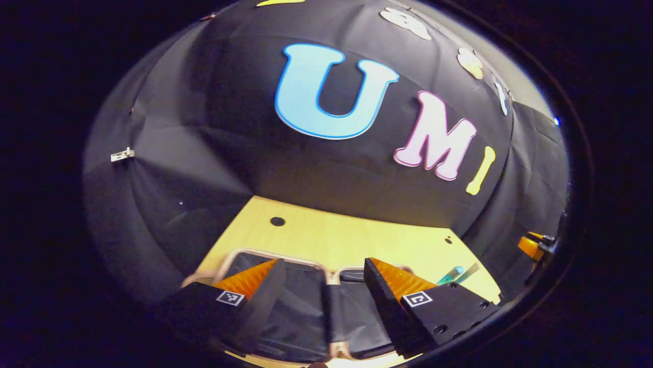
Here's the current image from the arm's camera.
Distance from the spot at (x=221, y=167) to the spot at (x=308, y=284) (millimeters)? A rough figure will do. Tell me briefly.

Straight line: 503 millimeters.

what is distance between the spot at (x=245, y=94) and the spot at (x=324, y=73)
Report lengths in millimeters. A rough figure will do. Tell me briefly.

Estimated: 225 millimeters.

Estimate the real-world distance between the spot at (x=300, y=211) and the spot at (x=296, y=97). Report lengths in millimeters. A rough figure will do. Tell me briefly.

Around 472 millimeters.

Give the depth of the spot at (x=300, y=211) relative to the camera. Report lengths in millimeters. A rough figure will do. Tell me briefly.

649 millimeters.

distance from camera to the spot at (x=324, y=73) (millimeters)? A rough figure will do. Tell me briefly.

It's about 326 millimeters away.

Depth of the spot at (x=245, y=94) from the viewer (millimeters)? A rough figure will do. Tell me briefly.

347 millimeters.

Is the spot at (x=221, y=167) less than 1000 millimeters from the camera? (yes/no)

yes

In this picture, how far from the camera is the spot at (x=325, y=289) (millimeters)? A rough figure will do. Tell me briefly.

It's roughly 292 millimeters from the lens.

